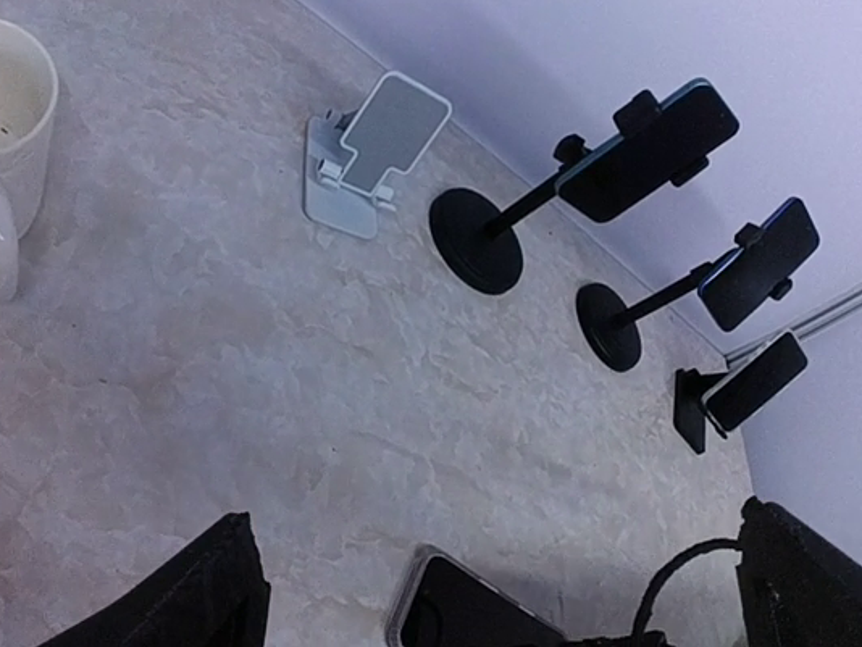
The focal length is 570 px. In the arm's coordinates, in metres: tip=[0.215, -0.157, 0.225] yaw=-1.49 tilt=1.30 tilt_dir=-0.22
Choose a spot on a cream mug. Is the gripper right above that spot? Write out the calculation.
Cream mug: at (16, 78)
Spot straight below the gripper: (167, 590)
Error right in the picture: about -0.180 m
Error up in the picture: about 0.191 m
Picture right, in the arm's axes = (cos(yaw), sin(yaw)) = (cos(-1.49), sin(-1.49)) = (0.081, -0.997)
Picture up, in the arm's axes = (-sin(yaw), cos(yaw)) = (0.997, 0.081)
Move = error right * picture right + error up * picture up = -0.180 * (0.081, -0.997) + 0.191 * (0.997, 0.081) = (0.176, 0.195) m
New position = tip + move = (0.215, -0.157) + (0.176, 0.195) = (0.391, 0.038) m
Length of the move = sqrt(0.176^2 + 0.195^2) = 0.263 m
Lined up (within 0.02 m)? 0.263 >= 0.02, so no
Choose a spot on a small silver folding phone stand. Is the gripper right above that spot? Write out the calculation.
Small silver folding phone stand: at (357, 147)
Spot straight below the gripper: (167, 590)
Error right in the picture: about 0.033 m
Error up in the picture: about 0.308 m
Picture right, in the arm's axes = (cos(yaw), sin(yaw)) = (cos(-1.49), sin(-1.49)) = (0.081, -0.997)
Picture up, in the arm's axes = (-sin(yaw), cos(yaw)) = (0.997, 0.081)
Move = error right * picture right + error up * picture up = 0.033 * (0.081, -0.997) + 0.308 * (0.997, 0.081) = (0.310, -0.008) m
New position = tip + move = (0.215, -0.157) + (0.310, -0.008) = (0.525, -0.165) m
Length of the move = sqrt(0.310^2 + (-0.008)^2) = 0.310 m
Lined up (within 0.02 m)? 0.310 >= 0.02, so no
